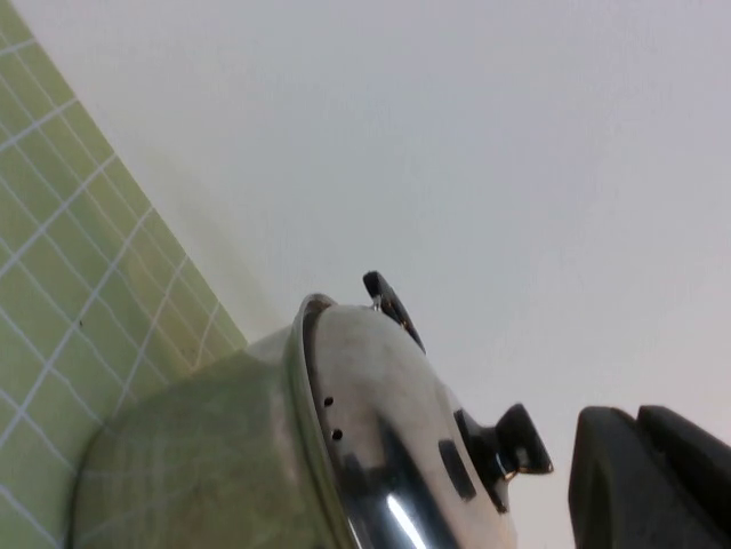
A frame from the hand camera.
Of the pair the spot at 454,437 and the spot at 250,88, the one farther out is the spot at 250,88.
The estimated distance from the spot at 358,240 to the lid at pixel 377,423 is 12.3 inches.
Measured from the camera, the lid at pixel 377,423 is 11.4 inches away.
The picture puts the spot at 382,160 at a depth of 21.9 inches.
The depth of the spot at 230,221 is 23.0 inches.
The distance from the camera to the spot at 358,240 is 23.1 inches.
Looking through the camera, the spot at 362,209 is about 22.6 inches away.
